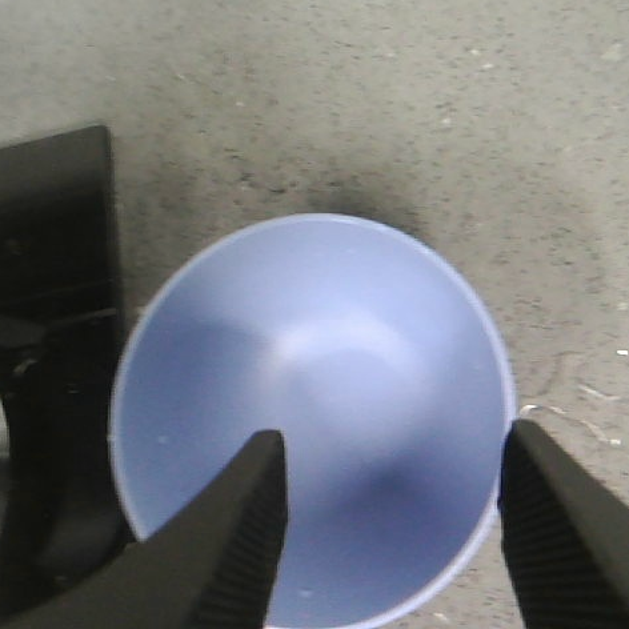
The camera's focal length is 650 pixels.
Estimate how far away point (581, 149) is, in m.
0.324
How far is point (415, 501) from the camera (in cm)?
26.4
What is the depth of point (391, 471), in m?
0.285
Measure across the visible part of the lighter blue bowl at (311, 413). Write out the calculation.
Physical size ≈ 15.5 cm
Edges: (153, 300), (485, 535)
Size in pixels = √((485 − 153)² + (535 − 300)²) = 407 px
